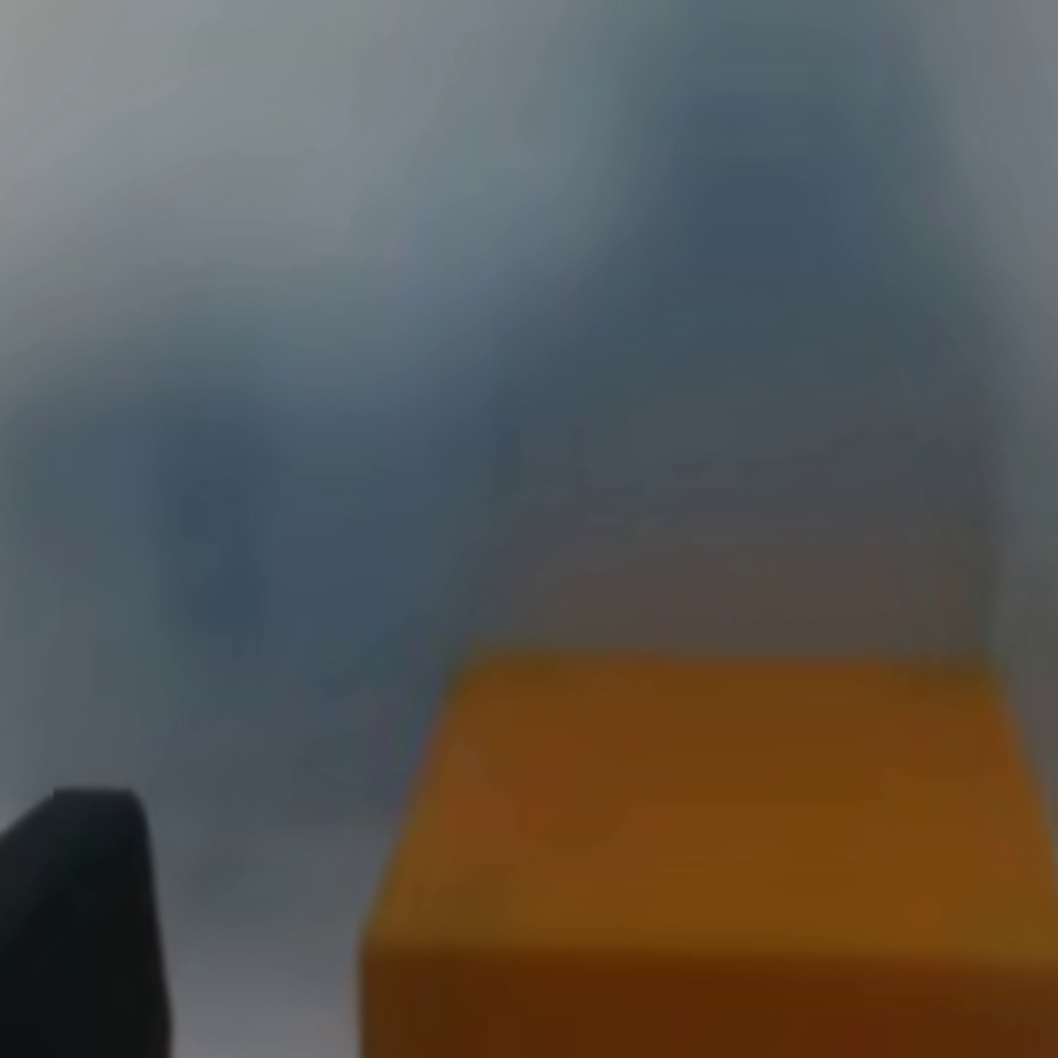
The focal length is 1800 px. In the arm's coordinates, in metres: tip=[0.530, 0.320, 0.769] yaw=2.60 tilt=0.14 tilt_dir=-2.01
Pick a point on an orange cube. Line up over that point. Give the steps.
Orange cube: at (729, 878)
Going straight down, the gripper lands at: (736, 848)
Gap right in the image ≈ -0.001 m
Gap up in the image ≈ 0.005 m
Image right, in the arm's axes = (cos(yaw), sin(yaw)) = (cos(2.60), sin(2.60)) = (-0.857, 0.516)
Image up, in the arm's axes = (-sin(yaw), cos(yaw)) = (-0.516, -0.857)
Move = gap right × image right + gap up × image up = -0.001 × (-0.857, 0.516) + 0.005 × (-0.516, -0.857) = (-0.002, -0.005) m
Target = tip + move = (0.530, 0.320) + (-0.002, -0.005) = (0.528, 0.315) m
Length of the move = √((-0.002)² + (-0.005)²) = 0.005 m
Already lined up (within 0.02 m)? 0.005 < 0.02, so yes
